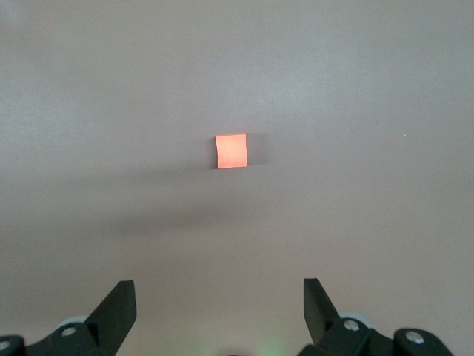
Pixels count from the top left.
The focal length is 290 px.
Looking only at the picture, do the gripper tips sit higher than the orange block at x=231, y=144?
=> No
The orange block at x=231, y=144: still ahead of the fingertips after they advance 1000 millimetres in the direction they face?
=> No
